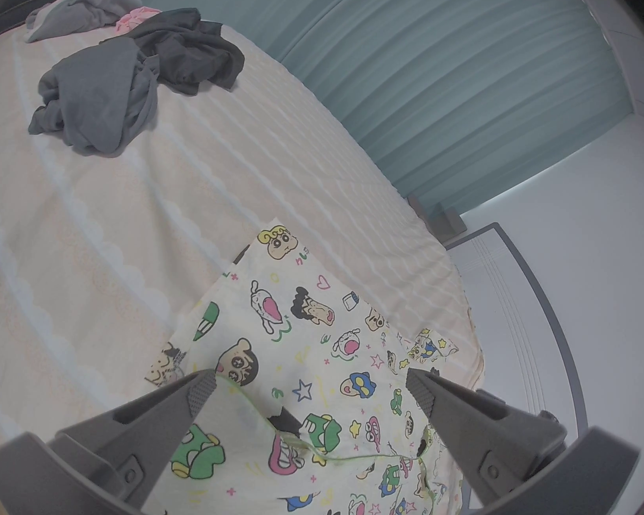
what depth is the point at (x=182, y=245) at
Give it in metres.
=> 0.164 metres.
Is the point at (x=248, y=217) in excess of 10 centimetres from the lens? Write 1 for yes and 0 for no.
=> 1
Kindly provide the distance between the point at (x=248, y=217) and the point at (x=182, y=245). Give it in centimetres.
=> 9.6 centimetres.
